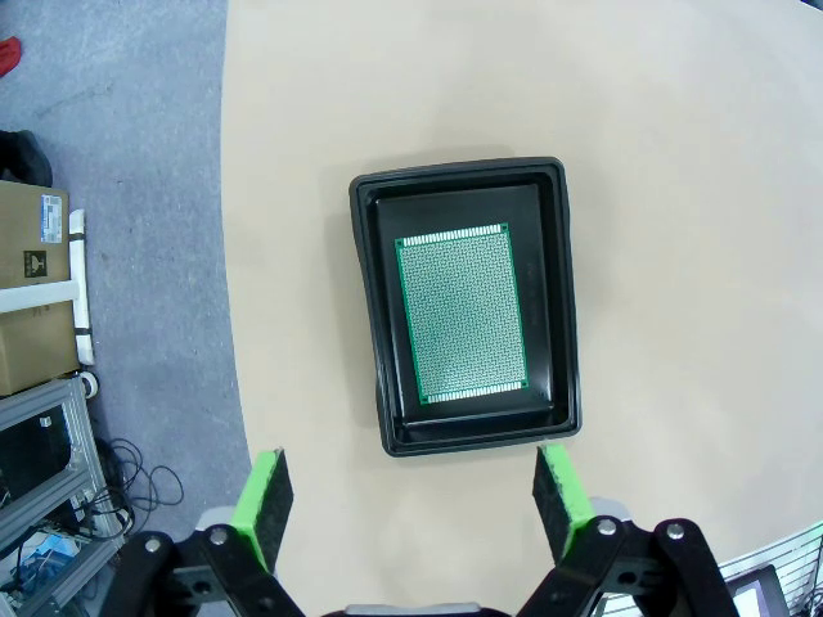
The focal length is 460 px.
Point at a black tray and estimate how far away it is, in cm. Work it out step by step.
Position in the image: (518, 193)
Edge pixels: (454, 164), (486, 446)
Size in pixels = √((486 − 454)² + (446 − 164)²) = 284 px
True size ≈ 19.1 cm
Depth = focal length × true size ÷ size in pixels = 460 × 19.1 ÷ 284 = 30.9 cm
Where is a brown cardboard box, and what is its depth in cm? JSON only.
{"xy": [39, 350], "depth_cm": 101.1}
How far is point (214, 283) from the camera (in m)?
1.19
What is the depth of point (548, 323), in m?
0.32
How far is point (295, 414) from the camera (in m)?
0.34
